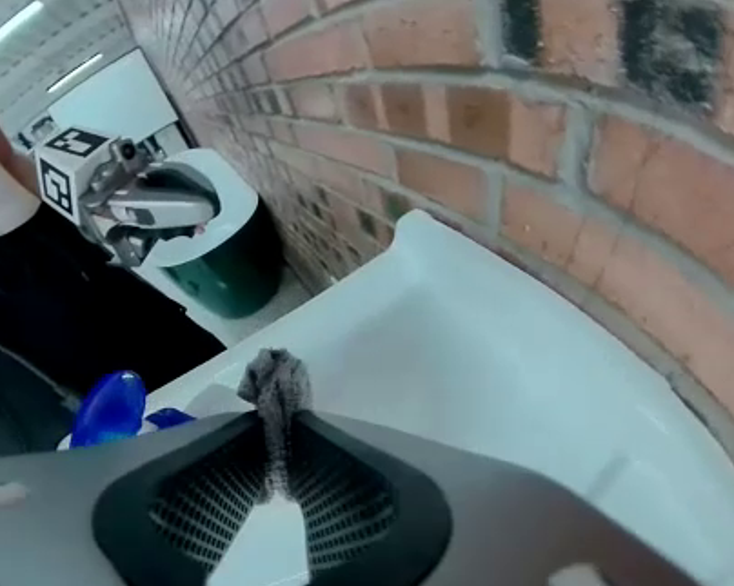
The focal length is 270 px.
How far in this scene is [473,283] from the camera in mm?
255

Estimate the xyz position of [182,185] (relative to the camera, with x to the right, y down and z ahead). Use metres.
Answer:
(-0.173, -0.106, 0.212)

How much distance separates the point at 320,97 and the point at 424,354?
32.3 centimetres

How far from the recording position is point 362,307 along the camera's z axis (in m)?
0.283

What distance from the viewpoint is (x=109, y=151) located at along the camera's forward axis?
0.561 ft

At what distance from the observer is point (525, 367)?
0.223 m

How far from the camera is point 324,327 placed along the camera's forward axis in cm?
27.1

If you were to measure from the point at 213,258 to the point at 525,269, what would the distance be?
3.447ft

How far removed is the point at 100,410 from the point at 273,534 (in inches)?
7.34

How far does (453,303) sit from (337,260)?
444 mm

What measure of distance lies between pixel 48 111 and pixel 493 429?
4018 mm

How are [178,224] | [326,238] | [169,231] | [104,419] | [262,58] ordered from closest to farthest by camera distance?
1. [104,419]
2. [178,224]
3. [169,231]
4. [262,58]
5. [326,238]

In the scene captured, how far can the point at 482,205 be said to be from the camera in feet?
0.749

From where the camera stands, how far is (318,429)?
3.51 inches

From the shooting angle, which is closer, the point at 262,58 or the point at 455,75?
the point at 455,75

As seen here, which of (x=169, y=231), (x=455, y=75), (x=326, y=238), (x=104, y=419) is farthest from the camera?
(x=326, y=238)

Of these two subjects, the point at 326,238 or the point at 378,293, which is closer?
the point at 378,293

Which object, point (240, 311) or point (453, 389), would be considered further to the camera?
point (240, 311)

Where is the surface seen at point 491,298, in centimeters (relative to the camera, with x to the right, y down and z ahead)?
(10.8, 0.5, 24.3)

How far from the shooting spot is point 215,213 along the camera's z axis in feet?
0.686

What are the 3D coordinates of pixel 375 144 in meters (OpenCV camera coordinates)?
(0.016, -0.164, 0.288)

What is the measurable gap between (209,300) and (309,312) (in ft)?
3.677

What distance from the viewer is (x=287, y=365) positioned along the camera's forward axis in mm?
112
